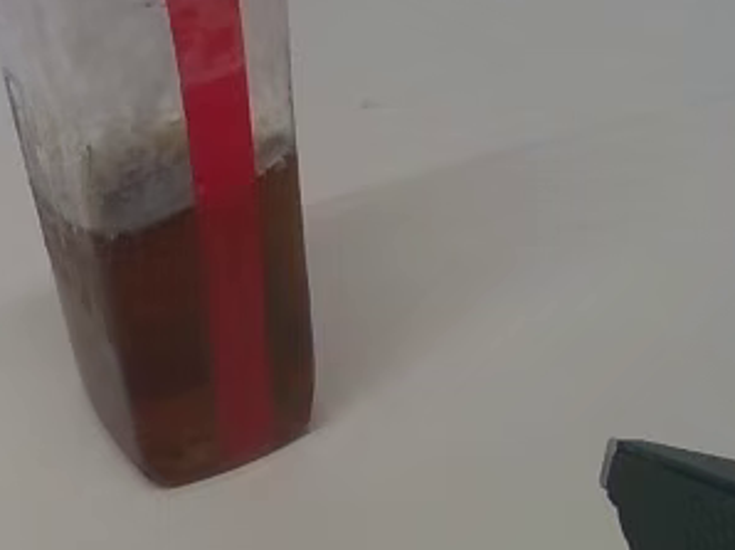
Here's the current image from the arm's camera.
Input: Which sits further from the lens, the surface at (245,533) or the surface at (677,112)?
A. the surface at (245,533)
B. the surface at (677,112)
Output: B
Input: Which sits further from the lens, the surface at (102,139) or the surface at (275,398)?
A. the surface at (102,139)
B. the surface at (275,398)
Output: B
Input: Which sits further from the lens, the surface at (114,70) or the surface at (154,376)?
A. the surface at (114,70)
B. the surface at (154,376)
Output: B
